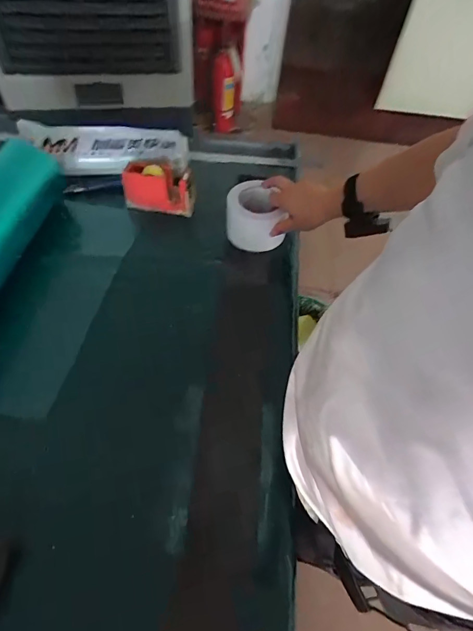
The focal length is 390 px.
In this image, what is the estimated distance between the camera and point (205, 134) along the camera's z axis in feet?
7.124

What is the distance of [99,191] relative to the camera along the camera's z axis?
2.658ft

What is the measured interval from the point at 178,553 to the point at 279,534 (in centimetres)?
17.6

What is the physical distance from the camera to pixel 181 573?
0.637 metres

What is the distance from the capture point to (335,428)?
1.023 feet

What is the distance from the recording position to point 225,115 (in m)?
2.124

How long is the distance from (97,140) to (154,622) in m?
0.880

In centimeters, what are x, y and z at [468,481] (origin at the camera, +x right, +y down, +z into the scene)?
(12.5, 8.9, 20.8)

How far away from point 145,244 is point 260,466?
474 millimetres

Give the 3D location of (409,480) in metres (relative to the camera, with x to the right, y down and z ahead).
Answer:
(0.110, 0.105, 0.246)

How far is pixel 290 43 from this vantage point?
206.4cm

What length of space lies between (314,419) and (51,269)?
0.578 metres

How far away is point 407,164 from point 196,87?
1.622 m

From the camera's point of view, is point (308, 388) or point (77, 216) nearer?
point (308, 388)

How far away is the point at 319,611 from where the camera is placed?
42.64 inches

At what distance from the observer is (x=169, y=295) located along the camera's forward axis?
71.7 cm

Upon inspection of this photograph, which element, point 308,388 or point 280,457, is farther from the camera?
point 280,457

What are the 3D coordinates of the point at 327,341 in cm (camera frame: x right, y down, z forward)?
(8.6, 2.5, 36.1)

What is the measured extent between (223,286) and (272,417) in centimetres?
25.9

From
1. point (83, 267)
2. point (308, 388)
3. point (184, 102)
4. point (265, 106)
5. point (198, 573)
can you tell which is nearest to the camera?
point (308, 388)

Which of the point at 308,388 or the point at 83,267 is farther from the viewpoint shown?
the point at 83,267

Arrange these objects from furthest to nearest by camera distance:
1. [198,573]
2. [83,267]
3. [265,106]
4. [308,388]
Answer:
[265,106]
[83,267]
[198,573]
[308,388]

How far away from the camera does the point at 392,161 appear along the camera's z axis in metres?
0.572
